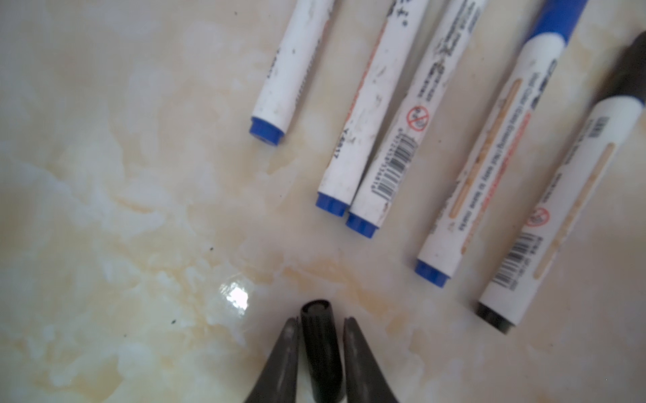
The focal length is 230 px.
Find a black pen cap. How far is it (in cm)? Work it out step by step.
Position in the image: (319, 349)
Opposite edges: (306, 355), (338, 349)
Size in pixels = sqrt((338 - 306)^2 + (355 - 349)^2) = 33 px
Actual size: about 1.3 cm
Distance from the camera = focal length * actual size / size in pixels = 230 * 1.3 / 33 = 9.1 cm
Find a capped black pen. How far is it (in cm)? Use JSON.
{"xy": [559, 209], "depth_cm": 9.2}
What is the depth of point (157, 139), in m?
0.093
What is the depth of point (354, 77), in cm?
9.7
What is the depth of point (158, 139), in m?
0.093
